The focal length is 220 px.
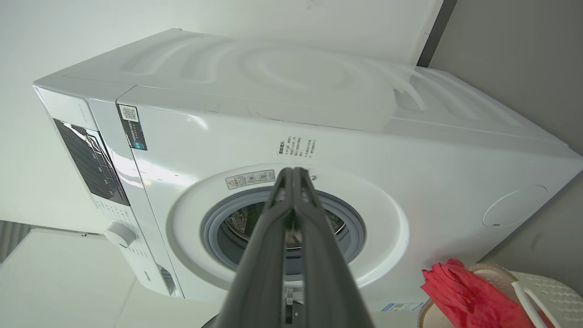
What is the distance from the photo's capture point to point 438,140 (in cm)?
30.3

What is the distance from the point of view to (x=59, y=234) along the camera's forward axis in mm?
1208

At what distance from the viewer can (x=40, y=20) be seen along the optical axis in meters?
0.69

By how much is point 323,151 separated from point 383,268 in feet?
1.25

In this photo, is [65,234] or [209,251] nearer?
[209,251]

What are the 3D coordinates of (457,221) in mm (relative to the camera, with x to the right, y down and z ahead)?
(305, 111, 402)

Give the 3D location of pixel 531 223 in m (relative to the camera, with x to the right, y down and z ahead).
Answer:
(0.480, 0.125, 0.423)

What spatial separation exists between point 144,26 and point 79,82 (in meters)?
0.58

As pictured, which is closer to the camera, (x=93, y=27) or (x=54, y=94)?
(x=54, y=94)

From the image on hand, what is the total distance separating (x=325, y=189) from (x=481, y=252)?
39.8cm

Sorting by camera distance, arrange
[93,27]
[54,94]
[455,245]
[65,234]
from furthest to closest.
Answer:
[65,234], [93,27], [455,245], [54,94]

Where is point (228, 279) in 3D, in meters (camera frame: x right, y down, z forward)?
(-0.158, 0.306, 0.578)

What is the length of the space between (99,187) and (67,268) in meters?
1.18

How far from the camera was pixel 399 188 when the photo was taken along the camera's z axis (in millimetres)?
348

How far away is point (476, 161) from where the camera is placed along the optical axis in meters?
0.32

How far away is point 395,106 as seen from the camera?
382 mm

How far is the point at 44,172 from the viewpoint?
1.00m

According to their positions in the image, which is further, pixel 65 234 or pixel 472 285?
pixel 65 234

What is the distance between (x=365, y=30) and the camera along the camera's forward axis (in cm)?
73.9

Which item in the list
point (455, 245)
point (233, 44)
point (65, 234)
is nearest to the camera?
point (455, 245)

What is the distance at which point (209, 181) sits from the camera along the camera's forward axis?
14.31 inches

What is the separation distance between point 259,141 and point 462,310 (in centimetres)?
48.9

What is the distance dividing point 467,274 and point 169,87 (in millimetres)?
581
